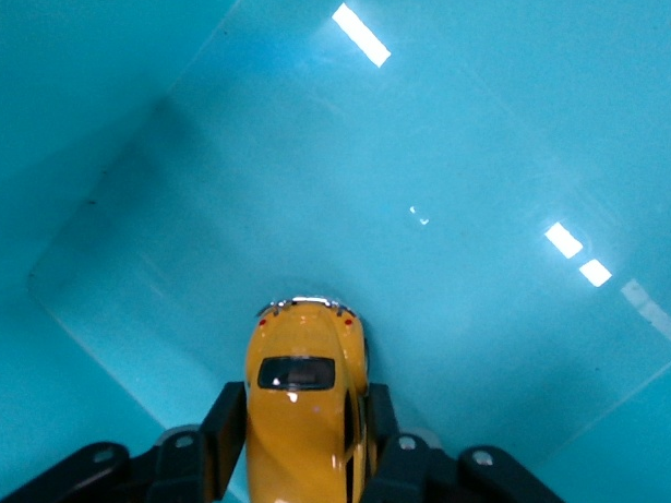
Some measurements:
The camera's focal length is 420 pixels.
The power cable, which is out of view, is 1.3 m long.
I want to know how far the yellow beetle car at (304, 395) is from the bin floor at (421, 154). (in mm)
approximately 100 millimetres
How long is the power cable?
1.3 m
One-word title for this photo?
Beetle
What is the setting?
It is the inside of a smooth blue bin.
How much further away from here is the bin floor at (421, 154) than the yellow beetle car at (304, 395), in mm?
approximately 25 millimetres
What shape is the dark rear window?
It is a rectangle with rounded corners.
